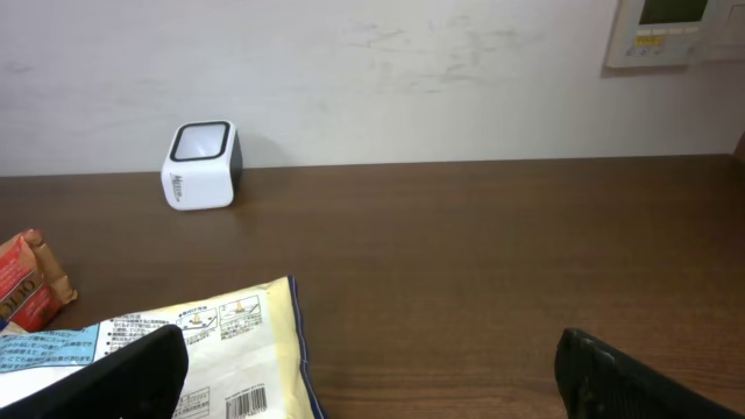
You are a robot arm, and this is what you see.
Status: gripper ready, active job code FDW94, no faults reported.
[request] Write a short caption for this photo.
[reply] A robot gripper faces a dark wooden tabletop with packages on the left and a small white device near the wall.
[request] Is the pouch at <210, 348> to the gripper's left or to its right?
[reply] left
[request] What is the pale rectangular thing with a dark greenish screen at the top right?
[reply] It looks like a wall-mounted control panel with a display and small buttons.
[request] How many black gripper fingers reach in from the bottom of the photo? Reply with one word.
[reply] Two
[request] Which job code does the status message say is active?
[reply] The active job code is FDW94.
